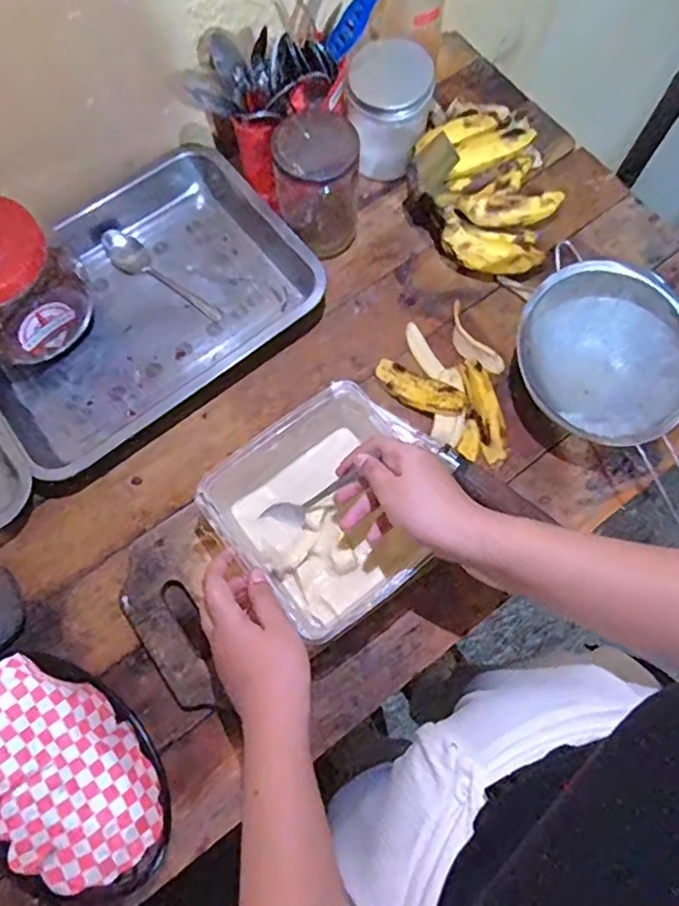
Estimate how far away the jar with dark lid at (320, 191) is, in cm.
63.5
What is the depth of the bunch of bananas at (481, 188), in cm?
67.1
